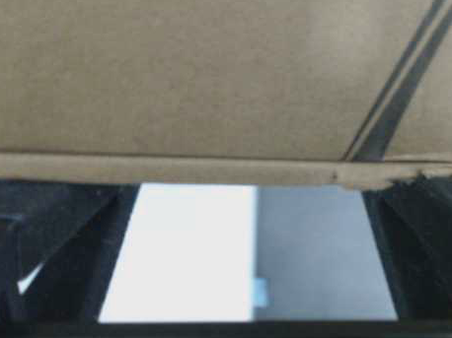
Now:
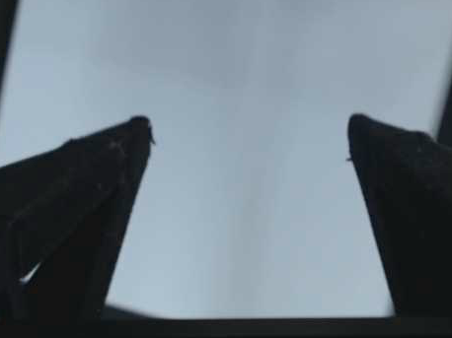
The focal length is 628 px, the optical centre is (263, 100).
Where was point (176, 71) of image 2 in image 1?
out of view
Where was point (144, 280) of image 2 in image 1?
out of view
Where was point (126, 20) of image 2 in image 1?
out of view
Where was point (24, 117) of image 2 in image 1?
out of view
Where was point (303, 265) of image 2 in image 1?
out of view
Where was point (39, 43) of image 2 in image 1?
out of view
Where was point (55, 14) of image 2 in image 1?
out of view
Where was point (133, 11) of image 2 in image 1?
out of view
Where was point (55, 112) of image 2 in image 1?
out of view
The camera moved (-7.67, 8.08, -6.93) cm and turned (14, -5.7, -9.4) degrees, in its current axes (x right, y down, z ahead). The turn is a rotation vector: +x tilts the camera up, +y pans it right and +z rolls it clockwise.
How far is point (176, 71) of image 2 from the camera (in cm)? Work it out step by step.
Match in image 1: out of view, so can't triangulate
Depth: about 33.3 cm
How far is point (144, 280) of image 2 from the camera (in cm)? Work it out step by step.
Match in image 1: out of view, so can't triangulate
Depth: about 34.0 cm
